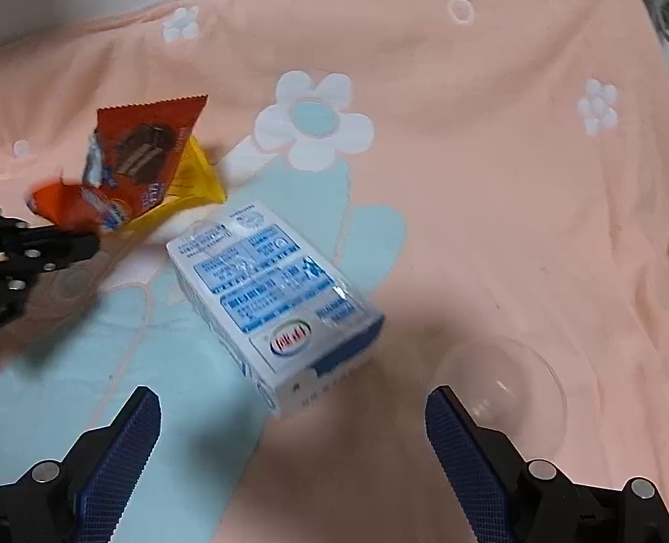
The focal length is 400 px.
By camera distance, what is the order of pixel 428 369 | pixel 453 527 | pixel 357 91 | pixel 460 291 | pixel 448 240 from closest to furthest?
pixel 453 527
pixel 428 369
pixel 460 291
pixel 448 240
pixel 357 91

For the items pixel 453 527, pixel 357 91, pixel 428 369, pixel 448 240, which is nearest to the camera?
pixel 453 527

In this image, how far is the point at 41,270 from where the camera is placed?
0.17 metres

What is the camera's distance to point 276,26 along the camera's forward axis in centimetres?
27.6

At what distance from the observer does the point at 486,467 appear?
76mm

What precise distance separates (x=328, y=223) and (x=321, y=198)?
2.8 centimetres

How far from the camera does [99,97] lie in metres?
0.29

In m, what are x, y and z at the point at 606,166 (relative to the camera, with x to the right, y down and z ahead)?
(0.227, -0.087, 0.264)

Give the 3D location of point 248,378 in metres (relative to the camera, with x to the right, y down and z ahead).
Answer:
(-0.042, 0.053, 0.188)

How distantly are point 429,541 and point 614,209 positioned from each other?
0.912 ft

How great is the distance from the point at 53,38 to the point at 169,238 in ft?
0.80

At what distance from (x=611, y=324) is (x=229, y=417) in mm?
256

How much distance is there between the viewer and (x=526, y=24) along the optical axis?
0.26 meters

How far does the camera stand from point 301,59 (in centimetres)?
29.7

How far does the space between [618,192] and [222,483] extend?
346mm

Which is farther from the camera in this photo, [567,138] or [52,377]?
[567,138]

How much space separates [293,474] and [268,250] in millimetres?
113

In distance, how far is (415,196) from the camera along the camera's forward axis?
302mm

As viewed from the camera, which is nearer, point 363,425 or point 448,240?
point 363,425

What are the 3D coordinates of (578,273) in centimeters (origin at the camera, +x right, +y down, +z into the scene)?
(18.3, 0.0, 25.6)

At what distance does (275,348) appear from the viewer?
0.17 m

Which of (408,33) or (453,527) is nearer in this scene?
(453,527)

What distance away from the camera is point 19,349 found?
0.635ft
